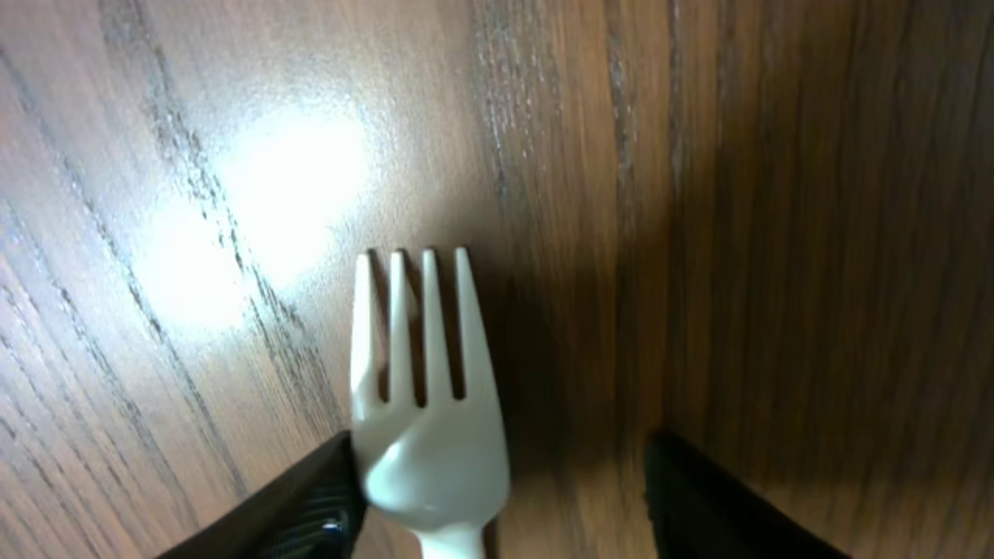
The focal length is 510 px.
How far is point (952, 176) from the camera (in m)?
0.07
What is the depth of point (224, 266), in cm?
8.2
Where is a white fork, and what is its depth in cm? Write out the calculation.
Position in the image: (429, 449)
Opposite edges: (353, 412), (497, 399)
Apparent span = sqrt((497 - 353)^2 + (412 - 399)^2) = 145 px
True span ≈ 2.4 cm
Distance from the camera = focal length * true span / apparent span = 510 * 2.4 / 145 = 8.4 cm
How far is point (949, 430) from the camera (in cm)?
9.2
